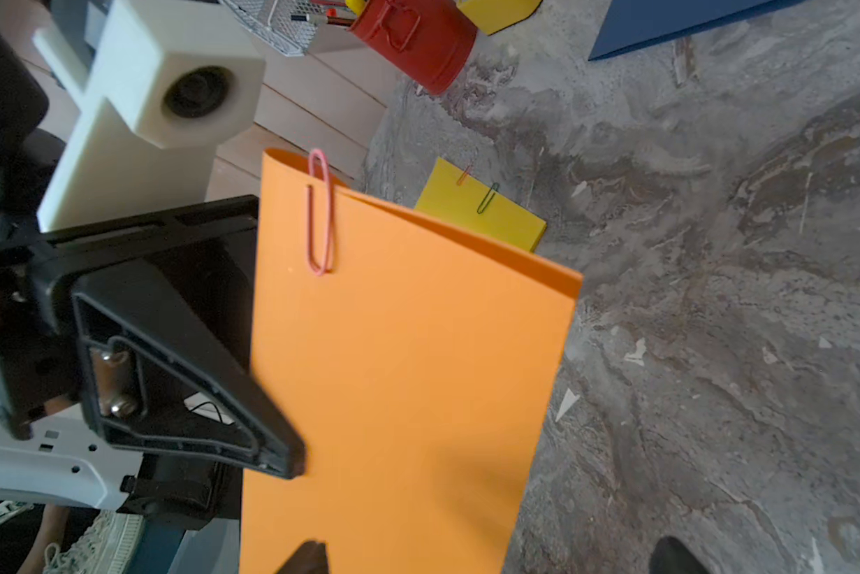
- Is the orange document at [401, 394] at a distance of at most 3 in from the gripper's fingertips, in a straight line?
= Yes
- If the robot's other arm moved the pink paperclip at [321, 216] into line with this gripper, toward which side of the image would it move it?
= right
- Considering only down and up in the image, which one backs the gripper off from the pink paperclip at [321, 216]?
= down
